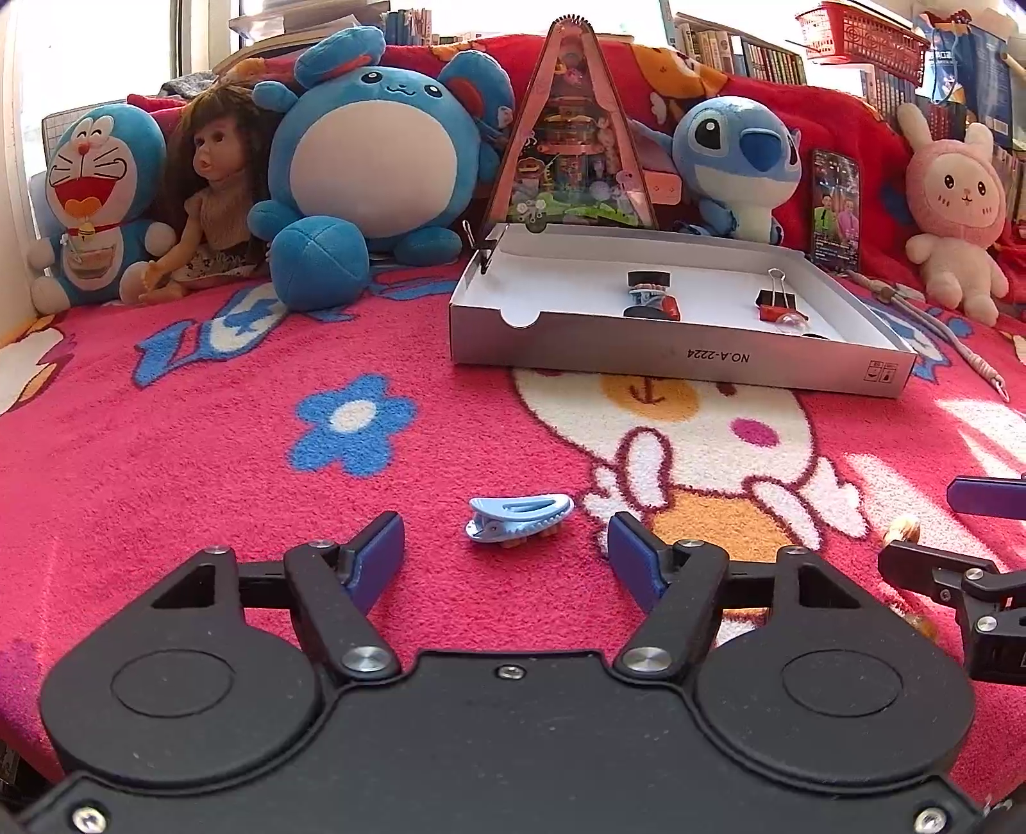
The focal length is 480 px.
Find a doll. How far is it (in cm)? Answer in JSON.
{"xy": [212, 193], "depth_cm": 38.7}
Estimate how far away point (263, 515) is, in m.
0.171
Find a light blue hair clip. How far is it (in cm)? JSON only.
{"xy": [518, 518], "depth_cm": 15.8}
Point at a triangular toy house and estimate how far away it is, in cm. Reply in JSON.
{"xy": [571, 142], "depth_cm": 40.7}
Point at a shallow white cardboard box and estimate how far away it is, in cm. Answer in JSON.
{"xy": [680, 357], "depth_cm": 24.8}
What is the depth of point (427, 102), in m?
0.365
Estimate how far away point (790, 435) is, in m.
0.216
